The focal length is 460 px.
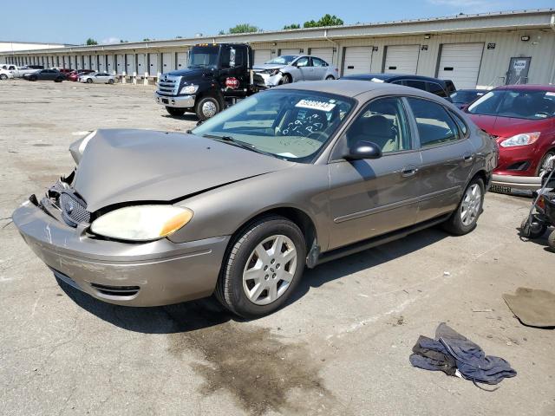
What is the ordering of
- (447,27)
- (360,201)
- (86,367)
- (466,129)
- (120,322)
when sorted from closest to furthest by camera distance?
1. (86,367)
2. (120,322)
3. (360,201)
4. (466,129)
5. (447,27)

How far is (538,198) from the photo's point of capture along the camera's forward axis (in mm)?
5055

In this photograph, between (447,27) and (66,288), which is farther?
(447,27)

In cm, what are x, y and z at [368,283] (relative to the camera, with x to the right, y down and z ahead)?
(78, 65, 392)

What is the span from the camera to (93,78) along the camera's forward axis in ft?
153

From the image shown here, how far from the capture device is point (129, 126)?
41.1 ft

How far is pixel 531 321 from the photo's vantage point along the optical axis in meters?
3.47

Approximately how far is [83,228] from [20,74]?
5498 cm

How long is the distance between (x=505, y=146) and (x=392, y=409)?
5811 millimetres

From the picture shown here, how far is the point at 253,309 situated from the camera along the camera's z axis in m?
3.17

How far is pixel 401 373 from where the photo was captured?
2779mm

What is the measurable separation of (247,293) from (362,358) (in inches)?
33.3

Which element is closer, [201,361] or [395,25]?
[201,361]

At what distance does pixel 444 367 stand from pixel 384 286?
1.11m

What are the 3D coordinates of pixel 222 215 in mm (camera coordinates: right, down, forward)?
(-337, 45, 2824)

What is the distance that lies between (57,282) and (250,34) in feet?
113

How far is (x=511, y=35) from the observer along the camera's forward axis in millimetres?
20969

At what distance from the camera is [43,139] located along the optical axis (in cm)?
1009

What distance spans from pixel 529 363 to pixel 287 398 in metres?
1.63

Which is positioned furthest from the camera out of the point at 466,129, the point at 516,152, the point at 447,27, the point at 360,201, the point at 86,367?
the point at 447,27

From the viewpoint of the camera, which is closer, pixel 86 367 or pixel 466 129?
pixel 86 367

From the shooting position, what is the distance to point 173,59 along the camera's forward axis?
45.7m

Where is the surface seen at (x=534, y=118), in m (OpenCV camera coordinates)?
(4.19, -1.46, 7.52)
